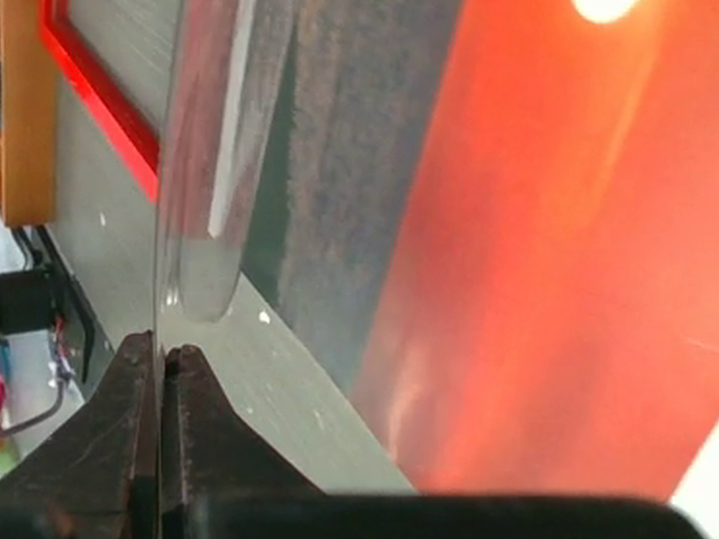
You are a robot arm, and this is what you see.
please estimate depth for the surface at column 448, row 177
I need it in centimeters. The surface at column 448, row 177 sits 30.1 cm from the camera.
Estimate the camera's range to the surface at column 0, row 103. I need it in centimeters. The surface at column 0, row 103 has a depth from the camera of 72.2 cm.
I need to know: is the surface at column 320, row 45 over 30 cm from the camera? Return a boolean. true
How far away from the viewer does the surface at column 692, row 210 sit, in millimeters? The surface at column 692, row 210 is at a depth of 229 mm.
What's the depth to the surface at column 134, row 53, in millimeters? Relative to the camera, the surface at column 134, row 53 sits at a depth of 550 mm.
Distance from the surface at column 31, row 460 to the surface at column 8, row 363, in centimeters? The surface at column 31, row 460 lies at a distance from the surface at column 8, row 363 of about 110.9 cm.
